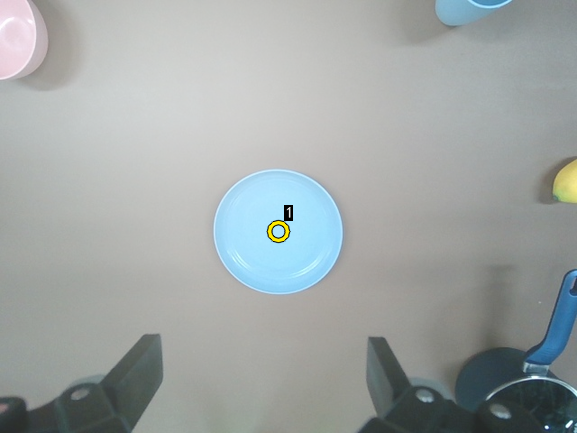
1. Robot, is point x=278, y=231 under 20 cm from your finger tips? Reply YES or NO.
NO
